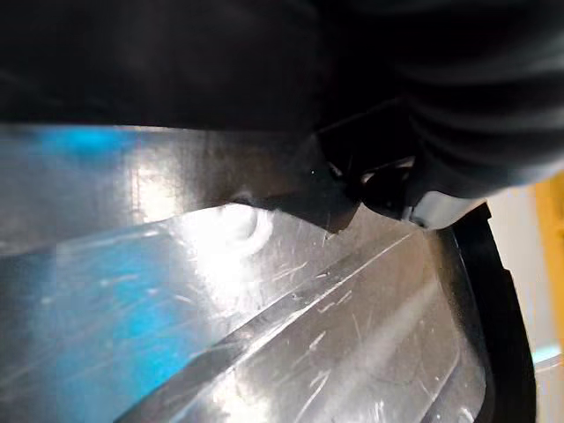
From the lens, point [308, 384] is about 81 millimeters away.
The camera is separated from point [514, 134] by 44 millimeters.
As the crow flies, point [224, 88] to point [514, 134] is 62 millimeters.
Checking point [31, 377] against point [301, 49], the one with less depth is point [31, 377].
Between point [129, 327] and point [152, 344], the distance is 6 millimeters.
